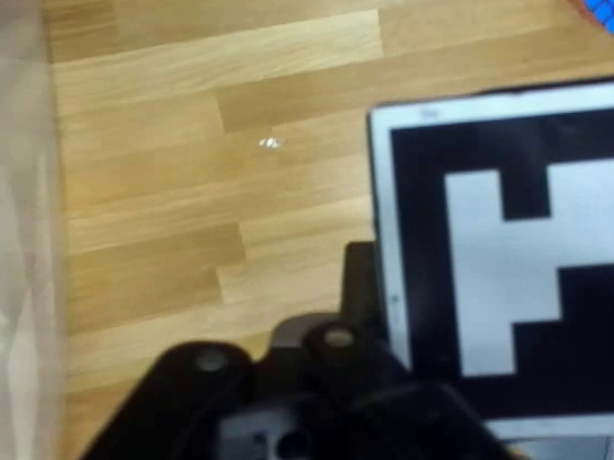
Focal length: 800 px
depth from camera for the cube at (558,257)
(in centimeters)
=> 11.8 cm
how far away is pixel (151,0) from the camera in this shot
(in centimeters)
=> 39.4 cm
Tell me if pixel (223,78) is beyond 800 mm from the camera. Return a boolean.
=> false
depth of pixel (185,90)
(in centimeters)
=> 41.9 cm
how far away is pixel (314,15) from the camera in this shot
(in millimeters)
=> 406 mm
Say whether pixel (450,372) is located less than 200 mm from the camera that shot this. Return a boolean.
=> true
